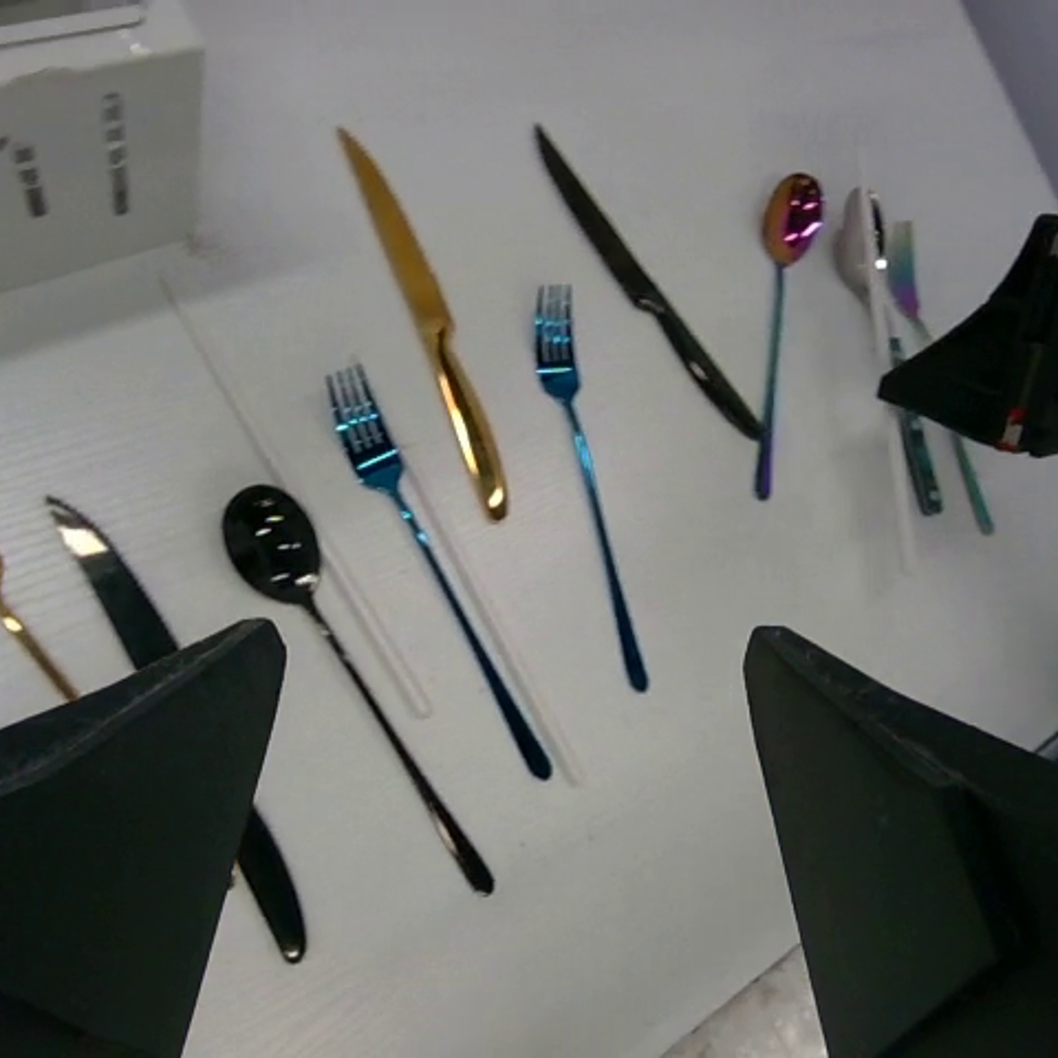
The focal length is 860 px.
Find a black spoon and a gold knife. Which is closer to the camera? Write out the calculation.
Black spoon: at (272, 541), depth ~ 36.2 cm
Gold knife: at (413, 274), depth ~ 43.2 cm
Depths: 36.2 < 43.2
Closer to the camera: black spoon
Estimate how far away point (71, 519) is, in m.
0.352
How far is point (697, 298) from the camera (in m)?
0.501
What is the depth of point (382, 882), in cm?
37.2
